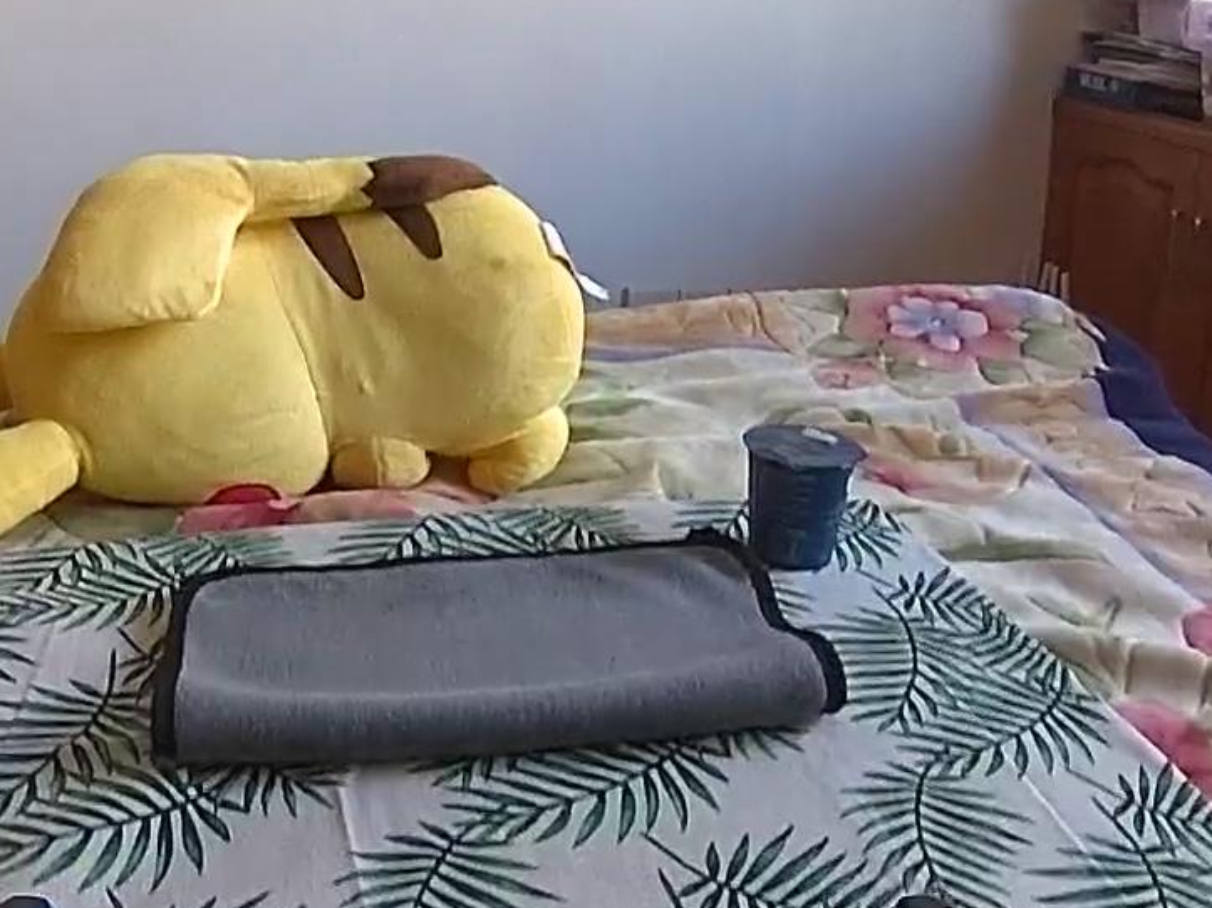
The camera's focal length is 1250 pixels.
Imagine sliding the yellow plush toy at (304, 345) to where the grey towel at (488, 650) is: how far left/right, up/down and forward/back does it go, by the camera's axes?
Right: 114 mm, down: 184 mm, back: 206 mm

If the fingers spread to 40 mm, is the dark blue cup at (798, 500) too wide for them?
Yes

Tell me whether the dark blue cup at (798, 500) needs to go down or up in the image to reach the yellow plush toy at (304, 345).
Up

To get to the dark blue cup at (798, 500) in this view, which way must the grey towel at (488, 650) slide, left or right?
Right

